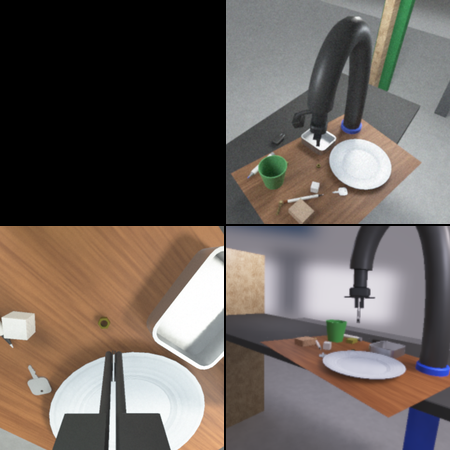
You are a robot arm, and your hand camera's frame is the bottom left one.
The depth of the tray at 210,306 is 0.198 meters.
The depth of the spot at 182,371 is 0.224 meters.
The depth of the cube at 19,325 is 0.181 meters.
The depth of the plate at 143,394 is 0.252 meters.
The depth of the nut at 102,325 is 0.204 meters.
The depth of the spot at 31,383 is 0.238 meters.
